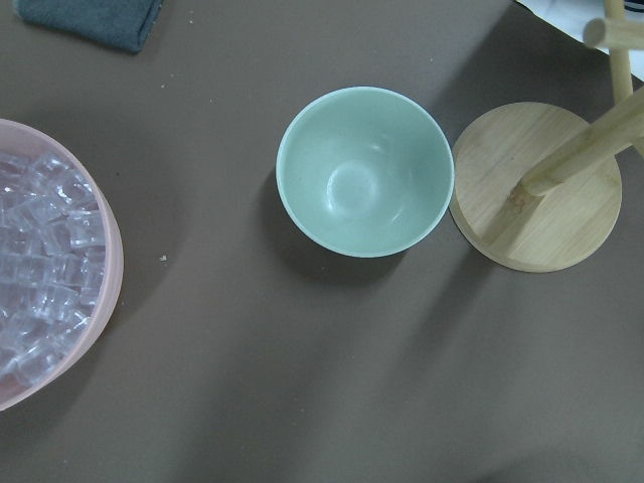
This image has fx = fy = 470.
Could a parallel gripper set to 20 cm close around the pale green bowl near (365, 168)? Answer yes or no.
yes
